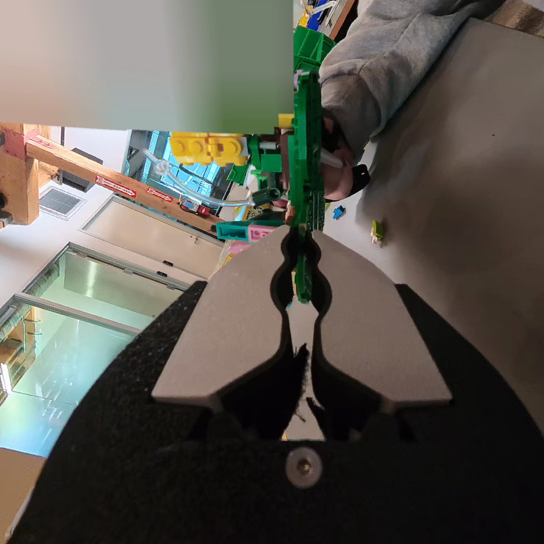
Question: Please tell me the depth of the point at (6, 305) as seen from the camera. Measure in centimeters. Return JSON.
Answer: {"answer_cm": 376.8}

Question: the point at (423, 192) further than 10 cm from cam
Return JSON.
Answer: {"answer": true}

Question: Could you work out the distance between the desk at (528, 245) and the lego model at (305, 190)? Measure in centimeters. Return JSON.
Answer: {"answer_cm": 10.3}

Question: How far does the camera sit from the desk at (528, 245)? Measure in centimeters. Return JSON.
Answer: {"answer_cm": 12.5}

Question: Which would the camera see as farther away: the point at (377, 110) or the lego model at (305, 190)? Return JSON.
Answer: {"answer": "point at (377, 110)"}

